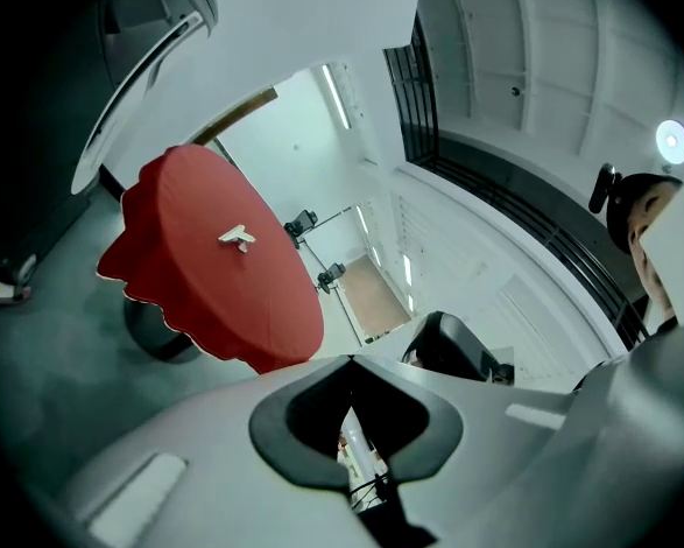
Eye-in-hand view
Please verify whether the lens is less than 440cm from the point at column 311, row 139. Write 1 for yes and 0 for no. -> 1
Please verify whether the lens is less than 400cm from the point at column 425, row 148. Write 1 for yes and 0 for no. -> 1
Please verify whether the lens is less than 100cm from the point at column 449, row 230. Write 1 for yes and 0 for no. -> 0
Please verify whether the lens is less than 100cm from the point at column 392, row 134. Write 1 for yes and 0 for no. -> 0
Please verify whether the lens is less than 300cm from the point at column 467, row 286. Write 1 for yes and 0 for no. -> 1
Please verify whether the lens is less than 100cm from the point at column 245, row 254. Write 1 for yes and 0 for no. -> 1
